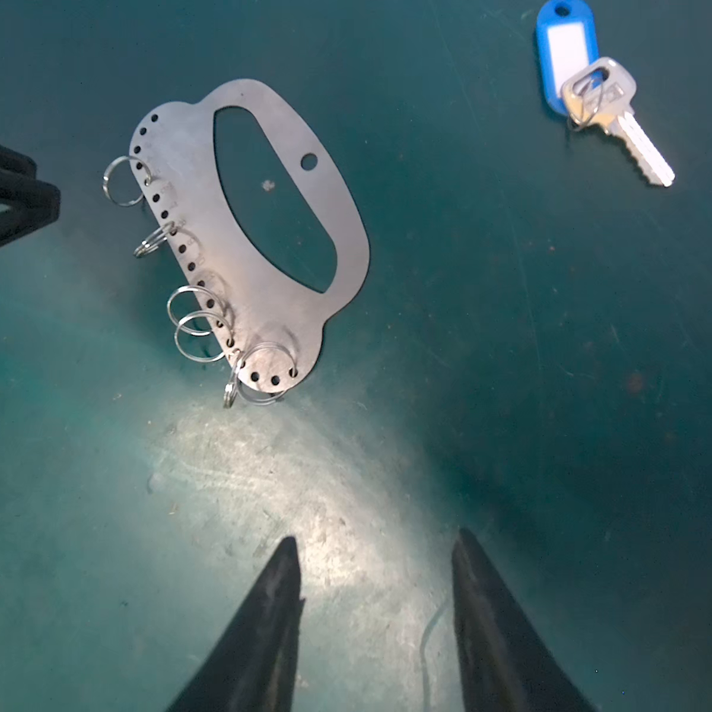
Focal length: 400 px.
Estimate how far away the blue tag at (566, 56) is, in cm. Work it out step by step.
Actual size ≈ 2.3 cm
Endpoints: (540, 60), (598, 52)
Apparent size = √((598 − 540)² + (60 − 52)²) = 59 px
Depth = focal length × actual size ÷ apparent size = 400 × 2.3 ÷ 59 = 15.6 cm
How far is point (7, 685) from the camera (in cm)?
18.0
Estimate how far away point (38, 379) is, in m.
0.199
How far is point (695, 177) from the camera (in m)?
0.148
